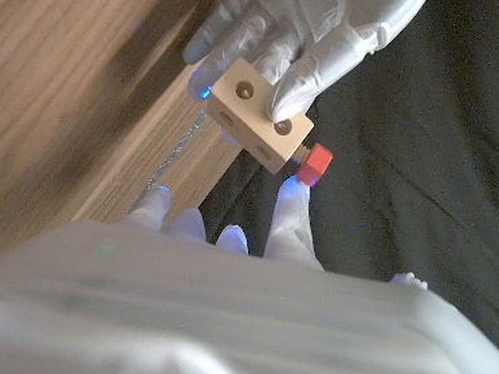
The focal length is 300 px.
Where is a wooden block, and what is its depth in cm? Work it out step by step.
Position in the image: (240, 95)
Opposite edges: (218, 79), (294, 149)
Span in the image = sqrt((294 - 218)**2 + (149 - 79)**2) = 103 px
True span ~ 6.2 cm
Distance from the camera = focal length * true span / span in the image = 300 * 6.2 / 103 = 18.1 cm
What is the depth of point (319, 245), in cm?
60.8
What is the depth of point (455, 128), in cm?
64.3
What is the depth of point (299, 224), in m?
0.134
